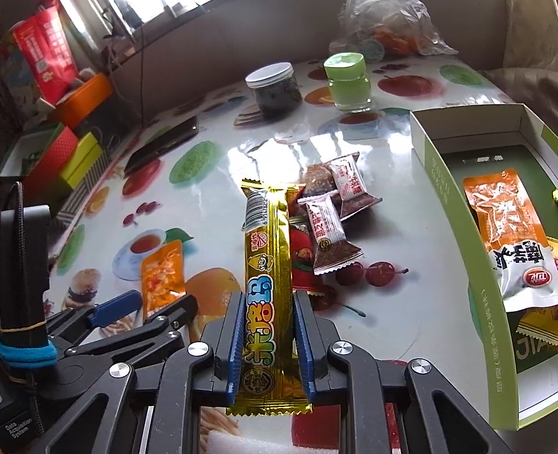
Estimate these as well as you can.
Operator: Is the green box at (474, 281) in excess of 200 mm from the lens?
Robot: No.
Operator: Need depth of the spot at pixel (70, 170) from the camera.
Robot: Approx. 425 mm.
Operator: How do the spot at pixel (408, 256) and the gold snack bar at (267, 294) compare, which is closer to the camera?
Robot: The gold snack bar at (267, 294).
